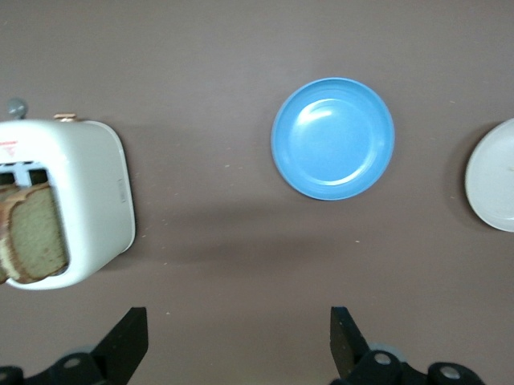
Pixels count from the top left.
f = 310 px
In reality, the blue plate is 20.1 cm wide.
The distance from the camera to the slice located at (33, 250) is 35.7 cm.
